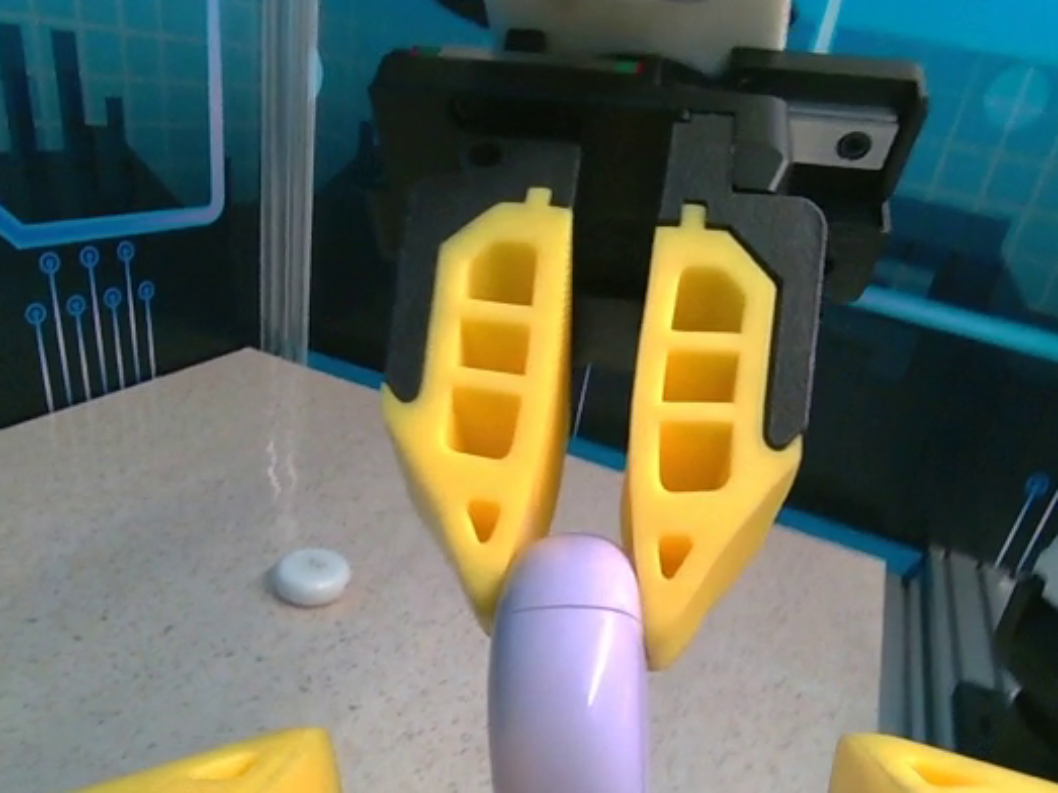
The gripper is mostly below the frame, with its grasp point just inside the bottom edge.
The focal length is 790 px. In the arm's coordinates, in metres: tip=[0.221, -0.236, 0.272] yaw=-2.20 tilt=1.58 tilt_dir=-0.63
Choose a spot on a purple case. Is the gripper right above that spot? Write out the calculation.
Purple case: pixel (571, 719)
Where the gripper would land: (583, 773)
Gap right in the image ≈ -0.002 m
Gap up in the image ≈ 0.003 m
Image right, in the arm's axes = (cos(yaw), sin(yaw)) = (cos(-2.20), sin(-2.20)) = (-0.589, -0.808)
Image up, in the arm's axes = (-sin(yaw), cos(yaw)) = (0.808, -0.589)
Move = gap right * image right + gap up * image up = -0.002 * (-0.589, -0.808) + 0.003 * (0.808, -0.589) = (0.004, 0.000) m
Goal = tip + move = (0.221, -0.236) + (0.004, 0.000) = (0.225, -0.236) m
Distance to move = sqrt(0.004^2 + 0.000^2) = 0.004 m
Lined up (within 0.02 m)? 0.004 < 0.02, so yes
